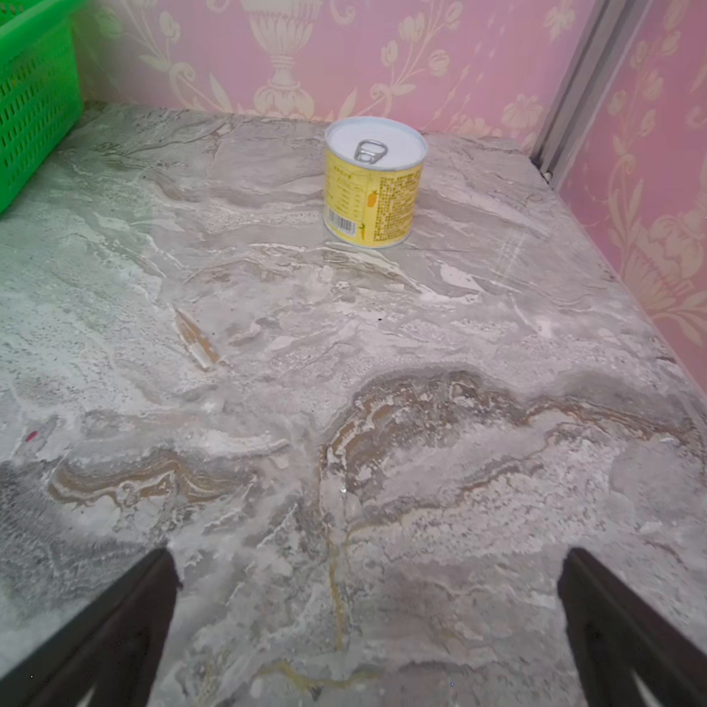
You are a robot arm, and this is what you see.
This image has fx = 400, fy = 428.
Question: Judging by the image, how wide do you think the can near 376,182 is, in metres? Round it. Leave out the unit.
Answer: 0.07

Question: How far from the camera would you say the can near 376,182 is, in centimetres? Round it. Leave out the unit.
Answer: 27

